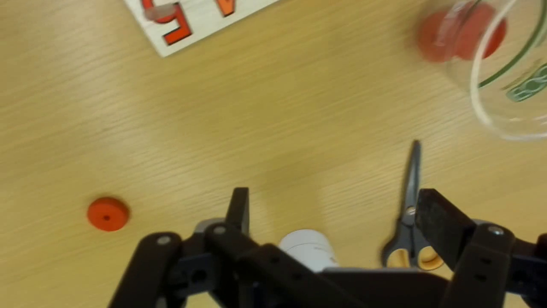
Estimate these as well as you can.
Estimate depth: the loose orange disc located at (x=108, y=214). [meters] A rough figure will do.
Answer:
0.31 meters
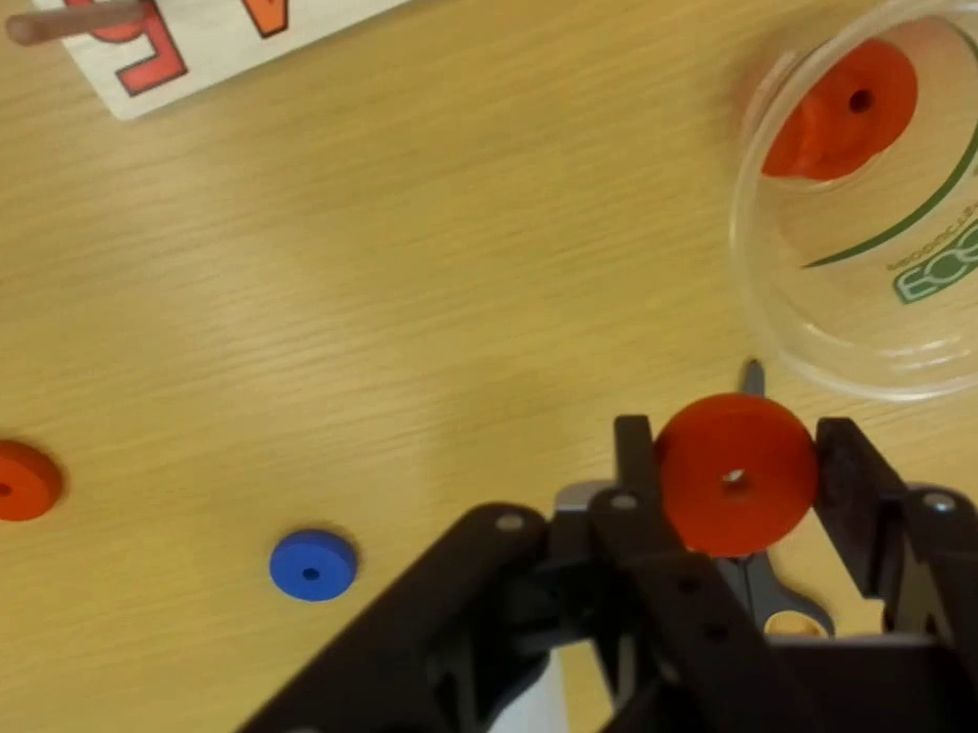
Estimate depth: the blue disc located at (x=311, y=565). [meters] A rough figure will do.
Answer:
0.35 meters
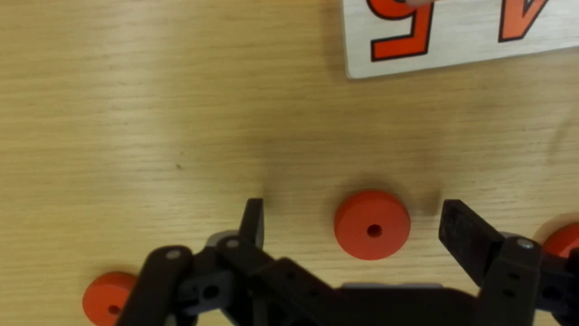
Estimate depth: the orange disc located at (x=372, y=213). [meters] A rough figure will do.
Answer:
0.16 meters
